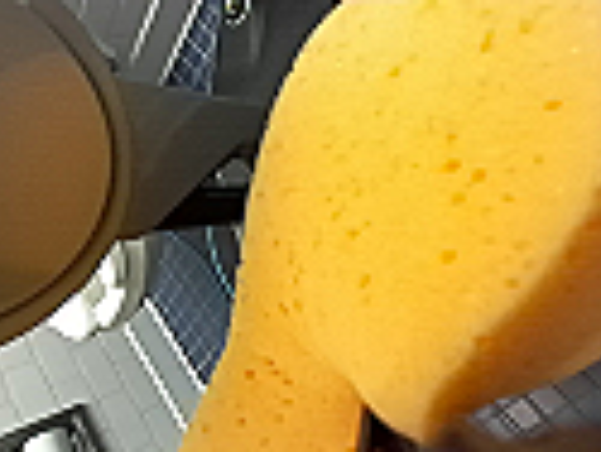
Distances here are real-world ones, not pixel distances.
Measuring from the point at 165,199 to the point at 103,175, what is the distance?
0.065m

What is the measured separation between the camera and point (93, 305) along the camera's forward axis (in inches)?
29.74

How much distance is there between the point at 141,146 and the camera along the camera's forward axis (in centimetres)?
20.1

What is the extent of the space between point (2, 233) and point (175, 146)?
0.093 m

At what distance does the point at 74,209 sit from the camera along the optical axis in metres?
0.146

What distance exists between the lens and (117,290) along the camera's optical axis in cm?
70.9

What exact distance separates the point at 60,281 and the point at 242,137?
124 mm

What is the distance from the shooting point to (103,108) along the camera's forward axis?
0.483ft

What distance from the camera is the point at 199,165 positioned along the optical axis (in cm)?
22.4

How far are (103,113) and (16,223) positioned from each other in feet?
0.147

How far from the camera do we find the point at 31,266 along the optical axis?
141 mm

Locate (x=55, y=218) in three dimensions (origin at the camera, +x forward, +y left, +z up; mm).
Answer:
(142, 80, 2)

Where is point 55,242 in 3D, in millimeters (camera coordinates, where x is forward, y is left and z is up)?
(144, 81, -6)

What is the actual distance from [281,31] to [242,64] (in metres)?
0.083

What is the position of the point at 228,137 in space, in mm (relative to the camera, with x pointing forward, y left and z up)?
(233, 39, 49)

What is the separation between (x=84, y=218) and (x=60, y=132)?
29 mm

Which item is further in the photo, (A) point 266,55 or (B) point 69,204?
(A) point 266,55

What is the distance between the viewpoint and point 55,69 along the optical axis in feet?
0.443

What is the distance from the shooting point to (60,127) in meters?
0.139
